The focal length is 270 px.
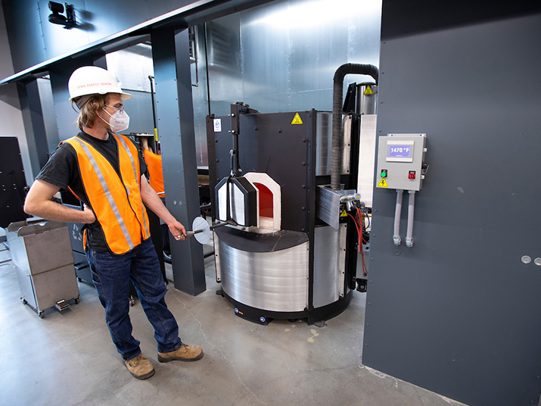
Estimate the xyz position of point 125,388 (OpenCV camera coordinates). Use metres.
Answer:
(-0.81, 1.04, 1.56)

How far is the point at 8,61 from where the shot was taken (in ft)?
12.7

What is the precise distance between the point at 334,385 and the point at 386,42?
1.79 metres

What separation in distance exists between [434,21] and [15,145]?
4.35m

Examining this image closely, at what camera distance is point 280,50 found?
3525mm

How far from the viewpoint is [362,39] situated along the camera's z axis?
297cm

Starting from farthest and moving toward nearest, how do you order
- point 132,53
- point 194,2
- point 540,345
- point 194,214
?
point 132,53 → point 194,214 → point 194,2 → point 540,345

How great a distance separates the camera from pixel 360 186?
256 centimetres

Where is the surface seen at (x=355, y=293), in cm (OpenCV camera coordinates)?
(78, 83, 249)

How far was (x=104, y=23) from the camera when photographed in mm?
2332

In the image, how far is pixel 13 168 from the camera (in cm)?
335

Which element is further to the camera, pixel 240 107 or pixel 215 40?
pixel 215 40

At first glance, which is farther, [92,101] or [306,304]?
[306,304]

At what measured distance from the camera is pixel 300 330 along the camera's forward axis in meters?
1.97

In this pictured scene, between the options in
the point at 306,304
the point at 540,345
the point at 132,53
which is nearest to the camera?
the point at 540,345

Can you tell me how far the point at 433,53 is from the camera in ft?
3.89

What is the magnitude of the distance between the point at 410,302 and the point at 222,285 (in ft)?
4.83

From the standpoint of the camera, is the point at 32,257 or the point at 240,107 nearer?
the point at 240,107

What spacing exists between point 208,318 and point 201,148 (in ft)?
9.92

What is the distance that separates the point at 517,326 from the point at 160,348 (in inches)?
75.1

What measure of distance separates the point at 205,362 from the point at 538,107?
2.11 meters

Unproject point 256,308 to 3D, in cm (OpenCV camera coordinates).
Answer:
(-10, 78, 203)

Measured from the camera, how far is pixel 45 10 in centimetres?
293
